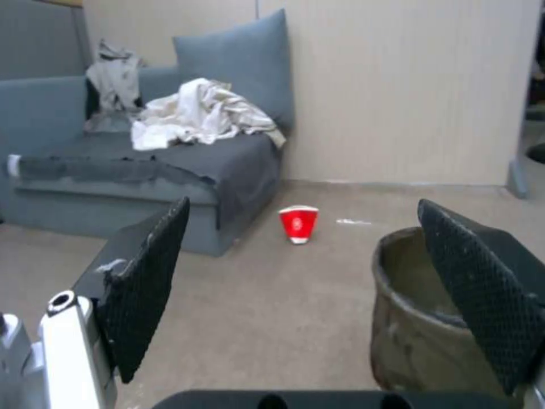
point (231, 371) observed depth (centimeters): 62.5
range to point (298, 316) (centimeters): 76.9
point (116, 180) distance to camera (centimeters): 108.7
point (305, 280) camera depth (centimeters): 90.8
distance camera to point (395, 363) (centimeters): 44.1
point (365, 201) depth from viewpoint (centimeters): 138.7
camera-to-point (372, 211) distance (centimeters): 129.9
